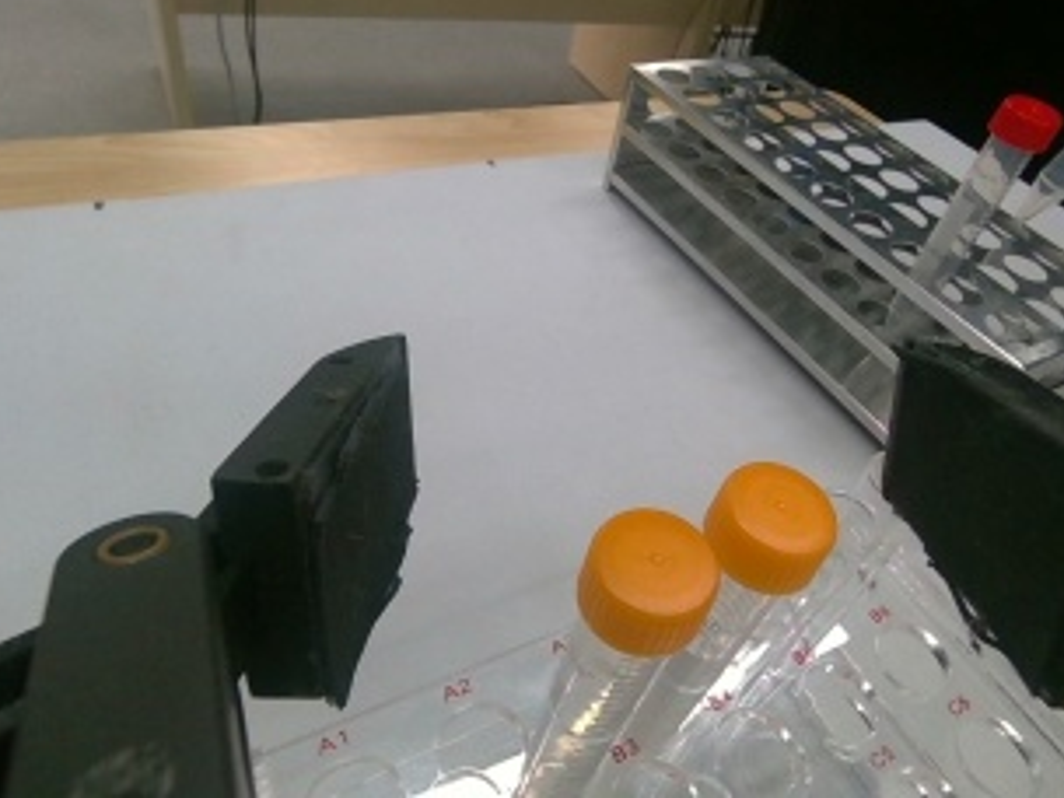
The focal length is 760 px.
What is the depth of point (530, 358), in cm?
32.6
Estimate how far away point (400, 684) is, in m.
0.21
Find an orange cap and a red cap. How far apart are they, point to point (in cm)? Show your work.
Orange cap: at (649, 575), depth ~ 11.4 cm
Red cap: at (1023, 124), depth ~ 26.4 cm
Offset in the image plane ~ 18.8 cm
Depth offset = 26.4 - 11.4 = 15.0 cm
Distance = sqrt(offset in the image plane**2 + depth offset**2) = sqrt(18.8**2 + 15.0**2) = 24.1 cm
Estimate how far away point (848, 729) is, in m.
0.16
